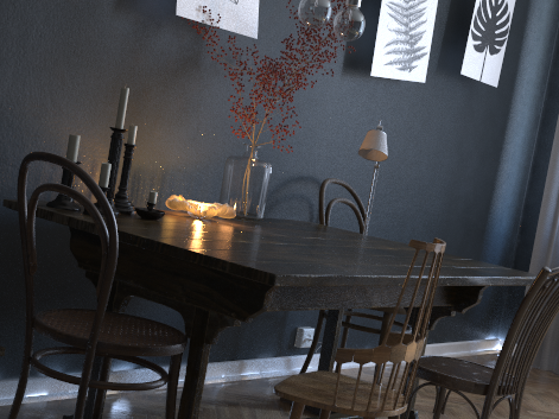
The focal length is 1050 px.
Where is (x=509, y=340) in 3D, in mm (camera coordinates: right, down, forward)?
(717, 407, 3303)

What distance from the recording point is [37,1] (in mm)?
3417

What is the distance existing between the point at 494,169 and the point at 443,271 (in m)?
2.76

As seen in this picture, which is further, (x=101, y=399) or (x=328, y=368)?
(x=328, y=368)

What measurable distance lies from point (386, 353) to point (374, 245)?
3.72 ft

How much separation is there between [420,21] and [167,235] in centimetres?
240

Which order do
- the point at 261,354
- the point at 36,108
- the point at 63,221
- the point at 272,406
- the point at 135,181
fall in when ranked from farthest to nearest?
the point at 261,354 → the point at 272,406 → the point at 135,181 → the point at 36,108 → the point at 63,221

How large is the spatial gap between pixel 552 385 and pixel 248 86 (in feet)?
8.39

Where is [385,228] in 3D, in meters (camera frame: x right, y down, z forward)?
(0.53, 0.10, 5.27)

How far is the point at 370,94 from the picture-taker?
16.3 ft

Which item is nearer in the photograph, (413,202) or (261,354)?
(261,354)

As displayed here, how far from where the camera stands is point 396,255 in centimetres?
366

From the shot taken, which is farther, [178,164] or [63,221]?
[178,164]

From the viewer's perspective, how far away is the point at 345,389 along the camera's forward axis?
3.04 meters

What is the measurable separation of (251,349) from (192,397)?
1631 millimetres

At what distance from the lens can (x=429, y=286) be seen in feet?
10.1

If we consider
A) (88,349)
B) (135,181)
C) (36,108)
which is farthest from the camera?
(135,181)

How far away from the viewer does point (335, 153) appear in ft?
15.8

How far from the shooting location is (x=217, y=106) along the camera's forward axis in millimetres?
4168

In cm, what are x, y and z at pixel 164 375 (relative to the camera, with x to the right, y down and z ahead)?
(-33, 47, 297)

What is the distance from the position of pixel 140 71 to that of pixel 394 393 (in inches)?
59.8

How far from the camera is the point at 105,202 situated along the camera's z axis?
263 centimetres

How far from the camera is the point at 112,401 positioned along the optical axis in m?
3.84
